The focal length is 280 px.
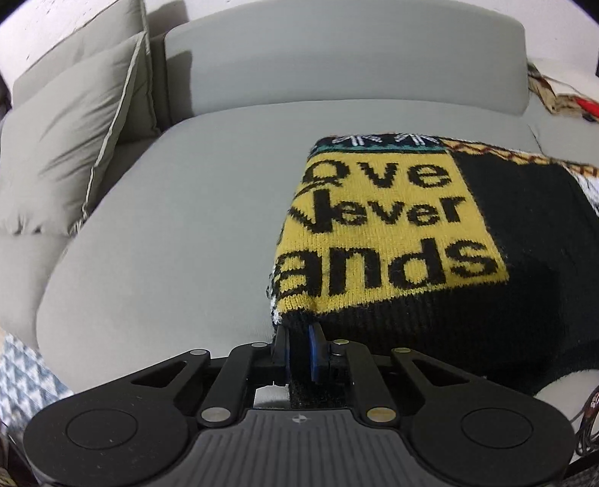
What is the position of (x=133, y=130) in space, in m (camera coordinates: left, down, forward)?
(0.444, -0.312, 0.626)

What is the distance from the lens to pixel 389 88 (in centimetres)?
52.1

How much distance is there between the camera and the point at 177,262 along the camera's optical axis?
0.318 meters

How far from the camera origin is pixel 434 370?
7.9 cm

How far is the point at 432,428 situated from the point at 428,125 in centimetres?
51.0

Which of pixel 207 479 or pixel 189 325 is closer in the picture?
pixel 207 479

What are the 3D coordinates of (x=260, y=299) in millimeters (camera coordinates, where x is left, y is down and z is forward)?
(38, 53, 268)

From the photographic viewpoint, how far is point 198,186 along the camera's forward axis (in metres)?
0.413

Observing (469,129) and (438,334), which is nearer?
(438,334)

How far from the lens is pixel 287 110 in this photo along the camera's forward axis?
0.545 metres

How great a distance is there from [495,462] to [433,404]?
25 mm

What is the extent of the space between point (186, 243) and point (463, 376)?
33.3 cm

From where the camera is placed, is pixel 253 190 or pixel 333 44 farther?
pixel 333 44

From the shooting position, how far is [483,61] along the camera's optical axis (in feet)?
1.389

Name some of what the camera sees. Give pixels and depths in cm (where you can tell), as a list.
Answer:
- grey sofa seat (177, 232): 35.2 cm
- knitted sweater (431, 240)
- grey backrest (336, 61): 51.9 cm
- blue-white patterned fabric (17, 376)

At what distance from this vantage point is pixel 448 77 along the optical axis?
0.470 m

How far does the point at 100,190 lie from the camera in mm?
500

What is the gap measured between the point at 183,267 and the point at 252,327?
122 mm
